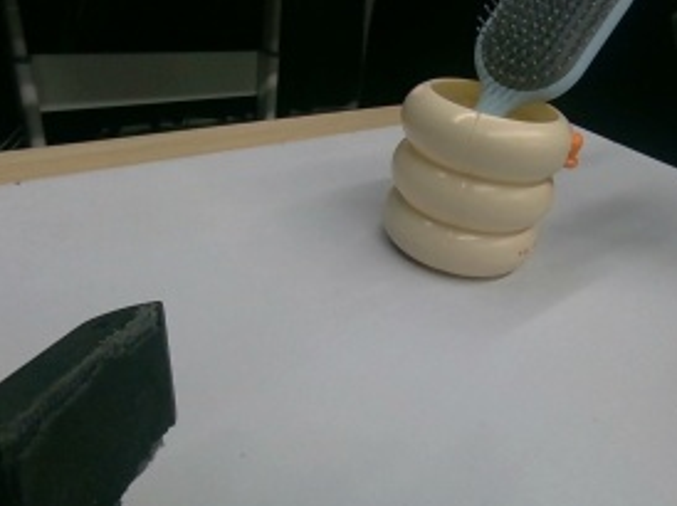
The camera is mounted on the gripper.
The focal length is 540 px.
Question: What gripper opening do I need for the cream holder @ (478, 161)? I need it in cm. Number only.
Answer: 9.8

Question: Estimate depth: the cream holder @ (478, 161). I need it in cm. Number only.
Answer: 28.8

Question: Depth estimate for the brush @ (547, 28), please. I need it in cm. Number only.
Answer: 30.5

